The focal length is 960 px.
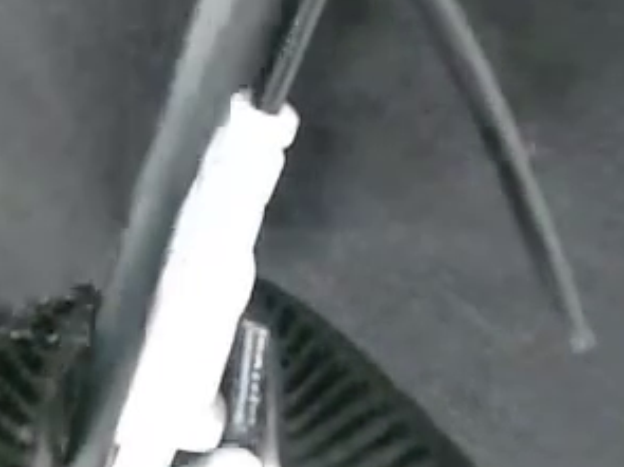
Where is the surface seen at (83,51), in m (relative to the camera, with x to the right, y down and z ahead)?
(-0.027, -0.022, 0.113)

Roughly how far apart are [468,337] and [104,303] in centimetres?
5.8

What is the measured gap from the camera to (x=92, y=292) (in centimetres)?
13.1

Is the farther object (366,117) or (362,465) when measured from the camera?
(366,117)

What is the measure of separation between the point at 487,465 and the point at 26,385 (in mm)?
90

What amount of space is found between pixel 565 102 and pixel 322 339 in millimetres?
44

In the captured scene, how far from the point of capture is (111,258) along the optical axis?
0.132m

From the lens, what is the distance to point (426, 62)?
0.120 metres

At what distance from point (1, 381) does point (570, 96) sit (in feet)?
0.257

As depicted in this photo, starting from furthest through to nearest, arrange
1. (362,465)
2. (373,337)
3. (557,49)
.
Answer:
(373,337) > (557,49) > (362,465)

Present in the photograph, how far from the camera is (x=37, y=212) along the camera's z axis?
0.413 ft

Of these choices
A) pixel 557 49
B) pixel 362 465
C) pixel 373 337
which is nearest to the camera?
pixel 362 465

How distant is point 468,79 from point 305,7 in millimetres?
24

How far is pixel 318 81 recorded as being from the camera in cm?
12.0

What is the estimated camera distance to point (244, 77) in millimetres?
107

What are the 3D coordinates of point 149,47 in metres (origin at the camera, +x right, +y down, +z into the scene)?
(-0.020, -0.022, 0.114)

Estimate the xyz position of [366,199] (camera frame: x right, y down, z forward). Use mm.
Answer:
(7, -5, 132)

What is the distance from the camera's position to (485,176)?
13.2cm

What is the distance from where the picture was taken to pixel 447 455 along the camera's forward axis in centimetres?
10.1

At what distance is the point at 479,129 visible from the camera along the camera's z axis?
12.7cm

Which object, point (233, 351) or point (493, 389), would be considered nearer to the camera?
point (233, 351)

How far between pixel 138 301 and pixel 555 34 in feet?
0.199
